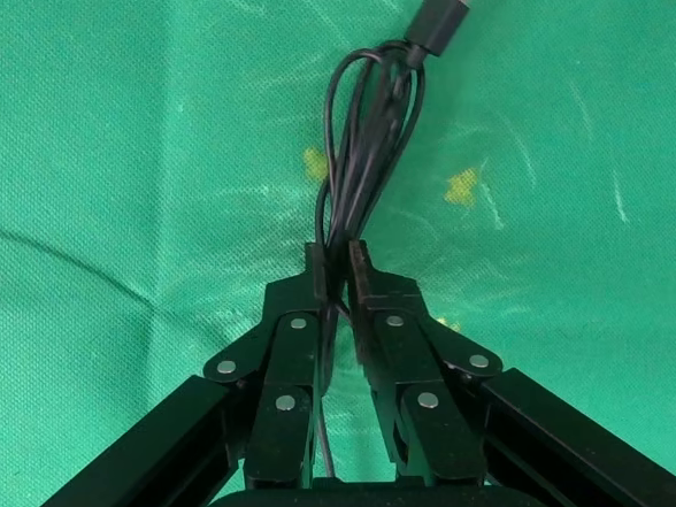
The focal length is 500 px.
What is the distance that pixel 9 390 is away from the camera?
0.574 ft

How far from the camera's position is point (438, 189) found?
20.0 cm

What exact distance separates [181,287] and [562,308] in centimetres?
15.8

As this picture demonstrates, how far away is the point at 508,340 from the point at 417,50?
12.3cm

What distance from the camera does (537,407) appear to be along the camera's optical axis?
9.1cm

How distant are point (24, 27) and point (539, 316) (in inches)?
8.83

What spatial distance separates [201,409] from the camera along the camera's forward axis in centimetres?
8.8

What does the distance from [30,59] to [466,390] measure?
173 millimetres

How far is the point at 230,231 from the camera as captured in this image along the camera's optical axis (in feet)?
0.610

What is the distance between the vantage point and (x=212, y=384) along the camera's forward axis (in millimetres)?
95

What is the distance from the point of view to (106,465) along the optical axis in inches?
2.95

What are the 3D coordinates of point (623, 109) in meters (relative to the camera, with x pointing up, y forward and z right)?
(0.059, 0.213, 0.117)

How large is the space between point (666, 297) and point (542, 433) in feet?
0.587

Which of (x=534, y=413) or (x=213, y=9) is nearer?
(x=534, y=413)

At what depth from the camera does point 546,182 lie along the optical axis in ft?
0.689

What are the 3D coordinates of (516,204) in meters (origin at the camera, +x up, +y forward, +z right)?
(0.020, 0.208, 0.072)

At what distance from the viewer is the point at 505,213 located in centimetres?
20.8

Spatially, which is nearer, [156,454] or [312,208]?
[156,454]

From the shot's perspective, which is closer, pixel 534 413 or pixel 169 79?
pixel 534 413

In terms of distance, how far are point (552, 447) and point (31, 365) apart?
0.569 feet

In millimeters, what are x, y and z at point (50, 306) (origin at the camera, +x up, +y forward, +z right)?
(-19, 175, -105)
